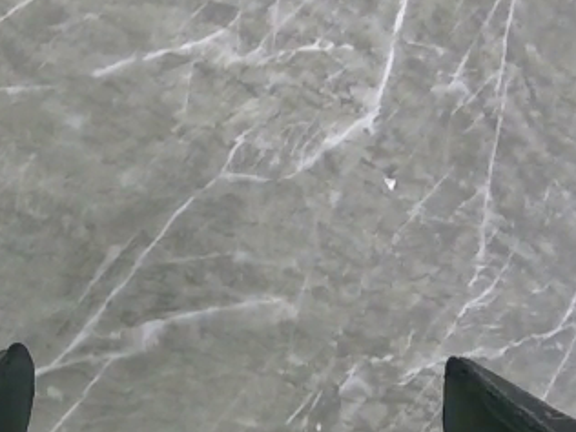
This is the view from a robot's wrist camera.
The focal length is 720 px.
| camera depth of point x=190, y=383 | 365 mm. |
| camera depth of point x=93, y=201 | 347 mm. |
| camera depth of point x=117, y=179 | 355 mm. |
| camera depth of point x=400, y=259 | 456 mm. |
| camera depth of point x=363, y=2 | 459 mm. |
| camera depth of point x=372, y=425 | 431 mm. |
